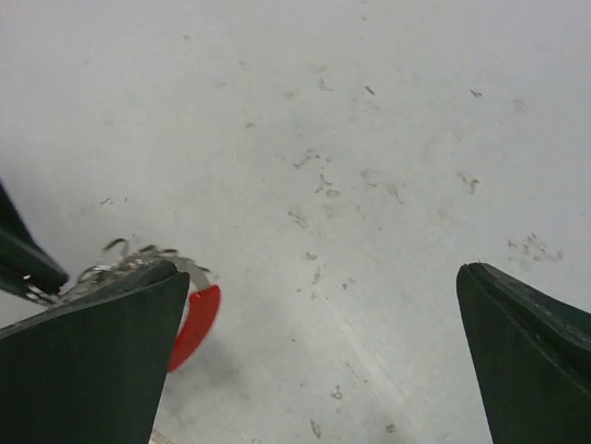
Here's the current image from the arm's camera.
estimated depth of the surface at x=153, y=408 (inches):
5.1
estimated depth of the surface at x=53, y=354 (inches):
3.3
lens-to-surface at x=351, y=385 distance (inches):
11.7
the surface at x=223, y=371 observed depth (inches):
12.2
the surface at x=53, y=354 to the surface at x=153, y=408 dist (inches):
2.1
